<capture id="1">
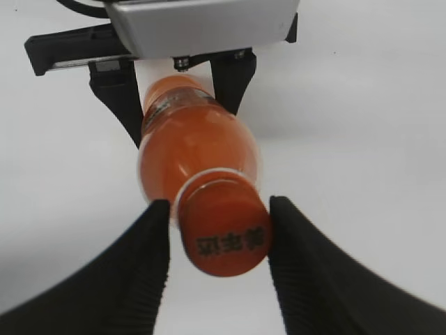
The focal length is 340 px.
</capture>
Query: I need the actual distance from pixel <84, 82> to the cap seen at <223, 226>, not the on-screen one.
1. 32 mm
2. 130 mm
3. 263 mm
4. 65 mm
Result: 3.
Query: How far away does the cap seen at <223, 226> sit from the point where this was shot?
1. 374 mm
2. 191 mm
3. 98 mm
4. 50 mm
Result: 3.
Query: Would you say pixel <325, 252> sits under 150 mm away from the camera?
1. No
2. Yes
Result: 2.
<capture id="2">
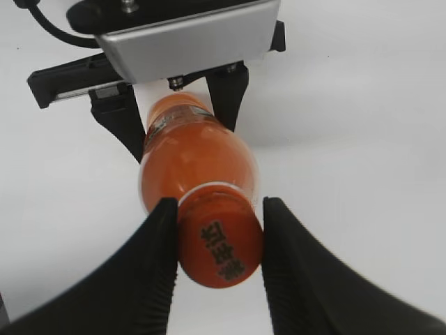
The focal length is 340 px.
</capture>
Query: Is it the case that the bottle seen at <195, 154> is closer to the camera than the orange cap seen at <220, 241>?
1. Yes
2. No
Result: 2.
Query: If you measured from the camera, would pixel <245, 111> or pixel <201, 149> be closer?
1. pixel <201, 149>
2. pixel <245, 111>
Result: 1.
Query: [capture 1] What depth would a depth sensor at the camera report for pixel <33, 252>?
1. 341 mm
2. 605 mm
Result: 1.
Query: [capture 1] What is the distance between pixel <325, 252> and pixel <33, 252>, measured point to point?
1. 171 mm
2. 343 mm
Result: 2.
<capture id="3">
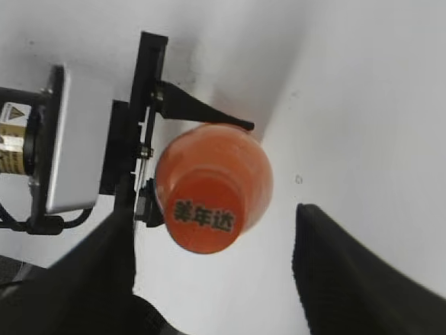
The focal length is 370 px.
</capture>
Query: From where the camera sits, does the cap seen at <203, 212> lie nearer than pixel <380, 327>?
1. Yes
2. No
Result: 2.
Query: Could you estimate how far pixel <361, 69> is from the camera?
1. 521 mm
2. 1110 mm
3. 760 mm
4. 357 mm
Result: 4.
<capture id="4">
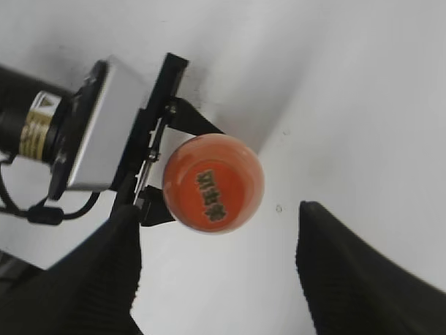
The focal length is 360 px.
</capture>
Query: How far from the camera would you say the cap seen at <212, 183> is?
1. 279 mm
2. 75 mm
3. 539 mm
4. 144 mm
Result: 4.
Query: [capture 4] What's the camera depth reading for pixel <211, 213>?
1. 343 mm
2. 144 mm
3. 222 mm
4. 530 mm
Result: 2.
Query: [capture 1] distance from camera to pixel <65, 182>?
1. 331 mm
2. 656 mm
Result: 1.
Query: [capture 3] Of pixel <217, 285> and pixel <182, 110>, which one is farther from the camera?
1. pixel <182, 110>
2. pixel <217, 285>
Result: 2.
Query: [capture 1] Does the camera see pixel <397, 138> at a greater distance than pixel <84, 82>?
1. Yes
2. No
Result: 1.
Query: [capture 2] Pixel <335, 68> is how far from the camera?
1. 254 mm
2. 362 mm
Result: 2.
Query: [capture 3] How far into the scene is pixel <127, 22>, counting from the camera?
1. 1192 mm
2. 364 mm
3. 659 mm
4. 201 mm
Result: 2.
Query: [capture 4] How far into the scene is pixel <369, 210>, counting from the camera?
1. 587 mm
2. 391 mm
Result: 2.
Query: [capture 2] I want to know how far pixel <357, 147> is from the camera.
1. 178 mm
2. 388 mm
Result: 2.
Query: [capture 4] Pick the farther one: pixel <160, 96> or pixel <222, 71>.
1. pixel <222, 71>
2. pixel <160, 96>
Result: 1.
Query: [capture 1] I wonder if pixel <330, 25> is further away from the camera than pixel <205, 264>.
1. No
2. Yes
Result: 2.
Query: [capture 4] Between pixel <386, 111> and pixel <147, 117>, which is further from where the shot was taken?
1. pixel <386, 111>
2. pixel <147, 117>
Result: 1.
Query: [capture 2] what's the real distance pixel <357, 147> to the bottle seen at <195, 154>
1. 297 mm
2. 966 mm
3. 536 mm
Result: 1.
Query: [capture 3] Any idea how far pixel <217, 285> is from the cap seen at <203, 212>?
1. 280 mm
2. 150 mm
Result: 1.
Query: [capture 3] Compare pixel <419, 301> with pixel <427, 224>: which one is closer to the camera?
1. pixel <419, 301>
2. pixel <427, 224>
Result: 1.
